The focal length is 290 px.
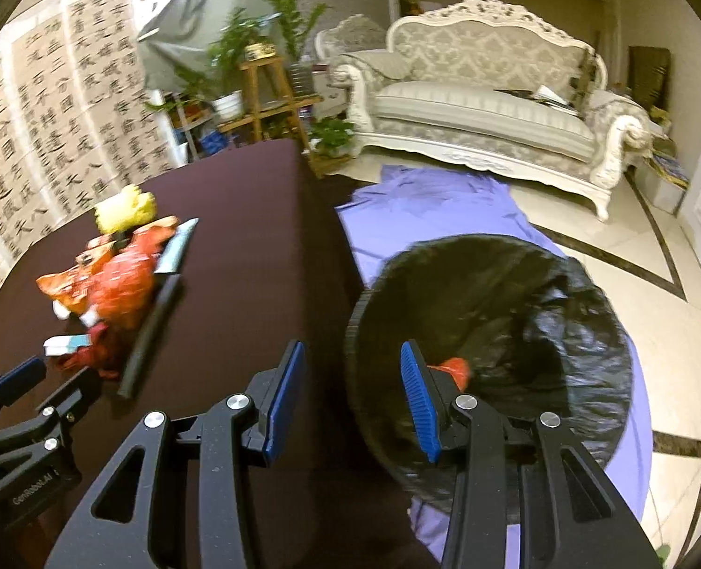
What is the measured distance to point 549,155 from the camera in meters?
1.09

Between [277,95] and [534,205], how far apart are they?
1.49 metres

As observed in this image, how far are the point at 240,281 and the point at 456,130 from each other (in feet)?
4.97

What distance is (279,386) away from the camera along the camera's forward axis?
0.09m

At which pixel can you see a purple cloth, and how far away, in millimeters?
(427, 213), 1240 millimeters

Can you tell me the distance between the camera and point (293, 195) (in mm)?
258

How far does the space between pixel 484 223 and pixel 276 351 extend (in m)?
1.22

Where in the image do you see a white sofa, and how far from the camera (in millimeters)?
(483,110), 1122 millimeters

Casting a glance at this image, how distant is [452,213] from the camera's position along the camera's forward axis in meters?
1.22

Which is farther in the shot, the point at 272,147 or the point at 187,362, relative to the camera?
the point at 272,147

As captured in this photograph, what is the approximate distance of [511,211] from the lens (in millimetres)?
1184

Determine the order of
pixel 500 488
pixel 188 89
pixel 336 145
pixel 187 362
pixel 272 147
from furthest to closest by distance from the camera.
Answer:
pixel 336 145 > pixel 188 89 > pixel 272 147 > pixel 187 362 > pixel 500 488

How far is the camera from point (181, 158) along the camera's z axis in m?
1.10

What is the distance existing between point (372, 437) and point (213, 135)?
5.680 ft

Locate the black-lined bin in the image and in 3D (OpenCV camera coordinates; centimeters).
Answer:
[516,330], at (20.4, 5.7, 31.0)

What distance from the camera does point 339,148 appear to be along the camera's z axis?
59.82 inches

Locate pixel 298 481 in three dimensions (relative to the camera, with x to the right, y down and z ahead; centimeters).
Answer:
(-2.2, 8.3, 10.0)

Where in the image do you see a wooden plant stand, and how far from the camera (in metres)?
(268, 97), 1.260 metres

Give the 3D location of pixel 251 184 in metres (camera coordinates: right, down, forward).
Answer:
(-0.108, -0.108, 0.289)

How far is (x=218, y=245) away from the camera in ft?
0.71

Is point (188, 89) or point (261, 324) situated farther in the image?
point (188, 89)

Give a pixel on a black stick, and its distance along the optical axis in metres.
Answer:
(149,334), 0.151 metres
